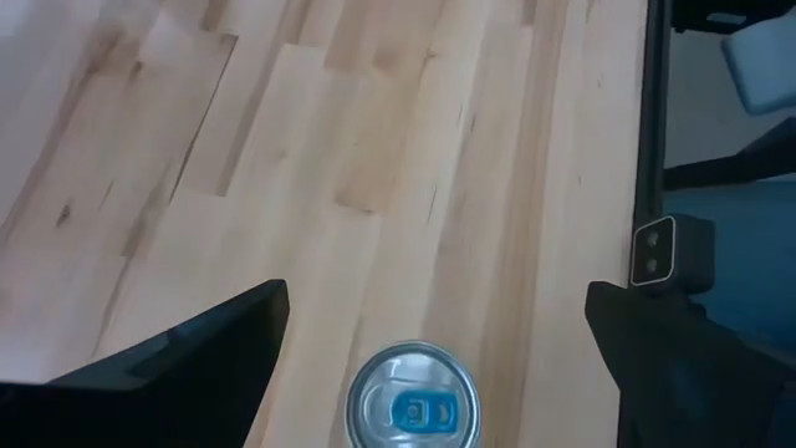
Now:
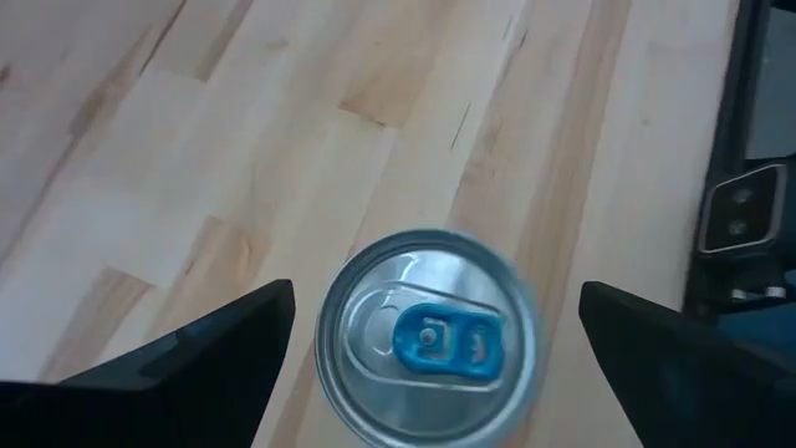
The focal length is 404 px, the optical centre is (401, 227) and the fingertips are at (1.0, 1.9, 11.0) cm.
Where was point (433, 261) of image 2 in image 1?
[412, 362]
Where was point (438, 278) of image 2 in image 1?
[415, 372]
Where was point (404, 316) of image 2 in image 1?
[397, 400]
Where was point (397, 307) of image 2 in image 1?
[391, 394]
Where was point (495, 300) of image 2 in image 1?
[452, 382]
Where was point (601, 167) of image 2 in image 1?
[548, 221]
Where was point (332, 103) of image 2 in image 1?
[327, 200]
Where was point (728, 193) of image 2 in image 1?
[644, 236]
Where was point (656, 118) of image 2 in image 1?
[587, 172]
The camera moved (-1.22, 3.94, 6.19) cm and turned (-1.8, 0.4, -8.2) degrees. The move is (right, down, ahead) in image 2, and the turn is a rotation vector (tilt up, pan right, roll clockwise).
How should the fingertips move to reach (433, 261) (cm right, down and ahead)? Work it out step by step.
In image 1: (412, 362)
Lens distortion: small
Without the rotation = (412, 362) rotated by (1.8, -0.4, 8.2) degrees = (391, 348)
Disparity in y = 348 − 261 = 87 px
Pixels from centre = 348 − 227 = 121 px
Depth = (focal length × move down − pixels from centre × move ahead) ÷ disparity = (404 × 3.94 − 121 × 6.19) ÷ 87 = (1591.76 − 748.99) ÷ 87 = 842.77 ÷ 87 = 9.7 cm
Right of the camera = (x − centre x) × depth ÷ focal length = (433 − 401) × 9.7 ÷ 404 = 0.8 cm
Down from the camera = (y − centre y) × depth ÷ focal length = (261 − 227) × 9.7 ÷ 404 = 0.8 cm
From the fingertips = (right, down, depth) − fingertips = (0.8, 0.8, 9.7) − (1.0, 1.9, 11.0) = (-0.2, -1.1, -1.3) cm
If I closed now, would that point be between the fingertips? maybe
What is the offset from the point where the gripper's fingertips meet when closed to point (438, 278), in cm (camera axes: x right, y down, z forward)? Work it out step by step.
In image 1: (415, 372)
Lens distortion: small
Without the rotation = (415, 372) rotated by (1.8, -0.4, 8.2) degrees = (392, 358)
Disparity in y = 358 − 278 = 80 px
Pixels from centre = 358 − 227 = 131 px
Depth = (focal length × move down − pixels from centre × move ahead) ÷ disparity = (404 × 3.94 − 131 × 6.19) ÷ 80 = (1591.76 − 810.89) ÷ 80 = 780.87 ÷ 80 = 9.8 cm
Right of the camera = (x − centre x) × depth ÷ focal length = (438 − 401) × 9.8 ÷ 404 = 0.9 cm
Down from the camera = (y − centre y) × depth ÷ focal length = (278 − 227) × 9.8 ÷ 404 = 1.2 cm
From the fingertips = (right, down, depth) − fingertips = (0.9, 1.2, 9.8) − (1.0, 1.9, 11.0) = (-0.1, -0.7, -1.2) cm
If I closed now, would that point be between the fingertips? maybe
